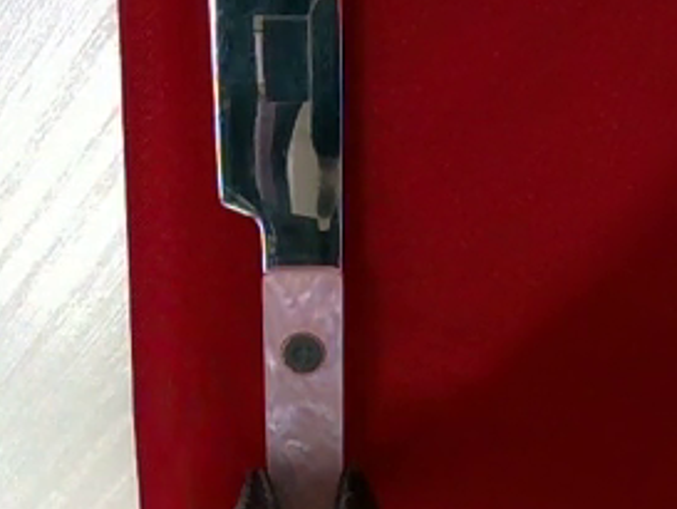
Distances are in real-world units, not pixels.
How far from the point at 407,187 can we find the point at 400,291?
1.6 centimetres

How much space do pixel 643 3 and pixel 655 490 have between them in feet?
0.234

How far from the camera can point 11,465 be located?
167 millimetres

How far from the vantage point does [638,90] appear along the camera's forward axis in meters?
0.135

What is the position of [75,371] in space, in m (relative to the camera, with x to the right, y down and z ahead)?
(-0.044, 0.020, 0.160)

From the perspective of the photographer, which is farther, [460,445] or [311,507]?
[460,445]

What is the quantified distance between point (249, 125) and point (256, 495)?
0.168 ft

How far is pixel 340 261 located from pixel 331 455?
1.17 inches

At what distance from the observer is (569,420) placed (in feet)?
0.481

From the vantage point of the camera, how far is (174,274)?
0.491 feet

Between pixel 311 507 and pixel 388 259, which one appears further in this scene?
pixel 388 259

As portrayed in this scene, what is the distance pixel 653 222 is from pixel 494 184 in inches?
0.90

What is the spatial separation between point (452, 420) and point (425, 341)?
0.014m

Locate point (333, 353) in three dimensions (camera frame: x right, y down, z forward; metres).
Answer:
(-0.001, 0.015, 0.143)

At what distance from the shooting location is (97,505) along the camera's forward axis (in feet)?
0.543

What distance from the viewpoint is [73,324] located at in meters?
0.159

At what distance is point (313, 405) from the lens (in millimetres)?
145

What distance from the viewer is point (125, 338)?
157mm

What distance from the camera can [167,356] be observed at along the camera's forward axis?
15.3 cm

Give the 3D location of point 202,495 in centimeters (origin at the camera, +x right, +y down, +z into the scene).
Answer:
(-2.2, 4.0, 15.7)
